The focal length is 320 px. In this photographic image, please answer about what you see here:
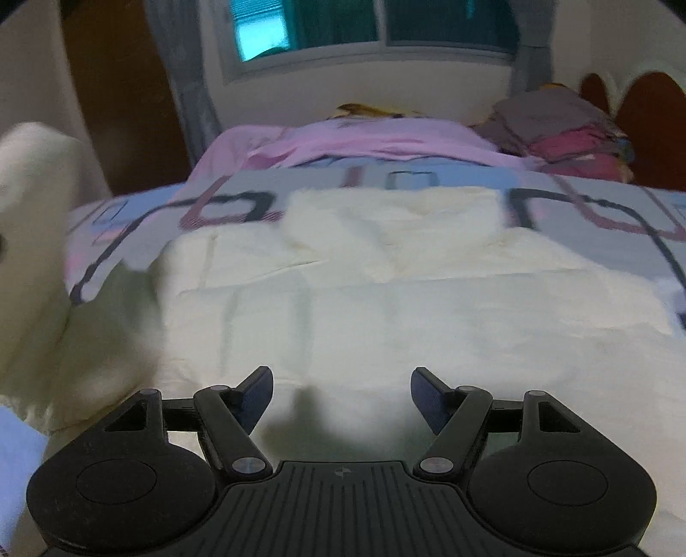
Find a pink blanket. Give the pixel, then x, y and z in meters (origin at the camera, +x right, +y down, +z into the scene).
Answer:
(365, 142), at (0.043, -0.305, 0.582)

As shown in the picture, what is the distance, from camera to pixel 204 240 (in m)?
0.288

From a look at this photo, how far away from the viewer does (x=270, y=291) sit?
255 millimetres

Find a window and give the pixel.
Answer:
(365, 25)

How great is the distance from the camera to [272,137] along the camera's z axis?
3.002ft

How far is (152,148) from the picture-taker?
1582mm

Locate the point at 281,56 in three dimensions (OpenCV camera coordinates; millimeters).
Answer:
(-328, -1256, 1309)

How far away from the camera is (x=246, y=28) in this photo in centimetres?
121.6

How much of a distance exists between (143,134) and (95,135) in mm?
470

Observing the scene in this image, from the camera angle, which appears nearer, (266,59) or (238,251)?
(238,251)

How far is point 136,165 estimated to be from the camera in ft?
5.445

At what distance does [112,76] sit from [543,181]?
7.435ft

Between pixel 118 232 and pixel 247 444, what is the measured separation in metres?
0.519

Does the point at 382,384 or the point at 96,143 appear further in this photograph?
the point at 96,143

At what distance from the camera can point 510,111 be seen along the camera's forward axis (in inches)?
45.13

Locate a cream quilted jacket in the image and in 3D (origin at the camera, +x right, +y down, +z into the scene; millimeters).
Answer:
(386, 300), at (32, 3, 238)

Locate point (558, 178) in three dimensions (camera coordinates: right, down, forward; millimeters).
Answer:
(342, -186, 397)

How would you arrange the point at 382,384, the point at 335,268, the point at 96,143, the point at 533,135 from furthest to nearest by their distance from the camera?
the point at 96,143, the point at 533,135, the point at 335,268, the point at 382,384

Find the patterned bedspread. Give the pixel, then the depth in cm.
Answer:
(180,210), 43.6 cm

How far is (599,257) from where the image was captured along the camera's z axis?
26.6 centimetres

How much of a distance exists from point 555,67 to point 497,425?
196.4cm
